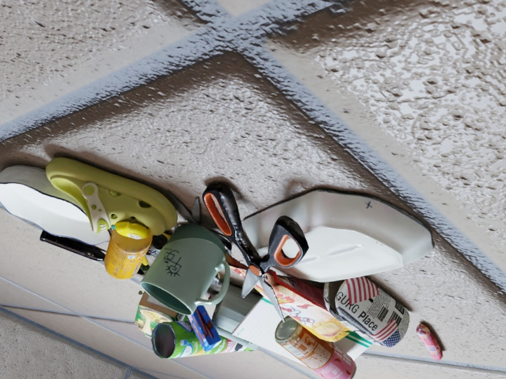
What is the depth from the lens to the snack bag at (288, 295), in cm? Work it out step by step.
Edges: (229, 255), (345, 337)
Physical size across the line of sight ≈ 20.5 cm
Size in pixels = √((345 − 229)² + (337 − 255)²) = 142 px
Focal length ≈ 640 px
Depth = focal length × physical size / size in pixels = 640 × 20.5 / 142 = 92.4 cm
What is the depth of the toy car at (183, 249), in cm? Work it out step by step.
Edges: (143, 280), (226, 250)
Physical size across the line of sight ≈ 13.9 cm
Size in pixels = √((226 − 143)² + (280 − 250)²) = 88 px
Depth = focal length × physical size / size in pixels = 640 × 13.9 / 88 = 101.1 cm
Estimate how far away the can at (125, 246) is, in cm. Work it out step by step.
Edges: (135, 222), (120, 279)
Physical size across the line of sight ≈ 9.0 cm
Size in pixels = √((135 − 120)² + (279 − 222)²) = 59 px
Depth = focal length × physical size / size in pixels = 640 × 9.0 / 59 = 97.6 cm
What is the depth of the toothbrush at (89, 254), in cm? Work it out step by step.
Edges: (40, 236), (147, 269)
Physical size across the line of sight ≈ 22.0 cm
Size in pixels = √((147 − 40)² + (269 − 236)²) = 112 px
Depth = focal length × physical size / size in pixels = 640 × 22.0 / 112 = 125.7 cm
